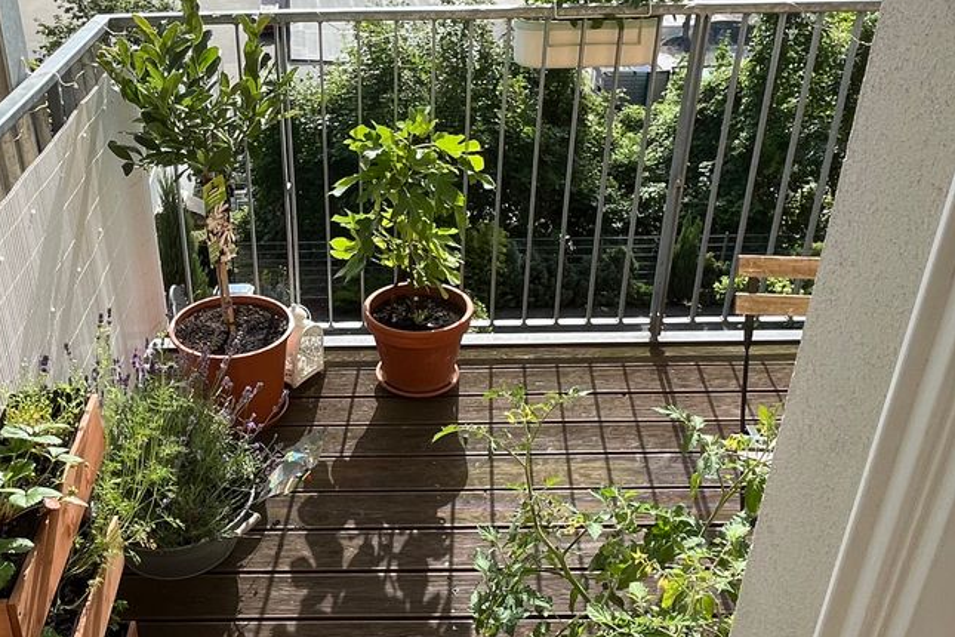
How far does the wooden planter box at (x=40, y=569) lie from the point of view of this shot? Tell me briefly.
Maybe 160 centimetres.
I want to know how far the large terracotta pot at (x=243, y=366) is from the camera. Tell me briefly.
Approximately 244 centimetres.
170 centimetres: is the surface at (x=382, y=505) farther than that from the camera?
yes
Please tell me the depth of the metal bowl planter at (x=200, y=548) as seen from the camera. Answer in a sentence.
The camera is 218 centimetres from the metal bowl planter at (x=200, y=548).
Does the surface at (x=436, y=633) lie beyond 100 centimetres of the camera?
yes
How far does the camera sit from the surface at (x=708, y=338)? Tell me briefly.
Roughly 281 centimetres from the viewpoint.
Is the surface at (x=637, y=22) less than 600 centimetres out from the lens?
yes
distance the wooden planter box at (x=40, y=569) and the metal bowl planter at (x=200, y=548)
Tell me briefly.
Looks like 61 centimetres.
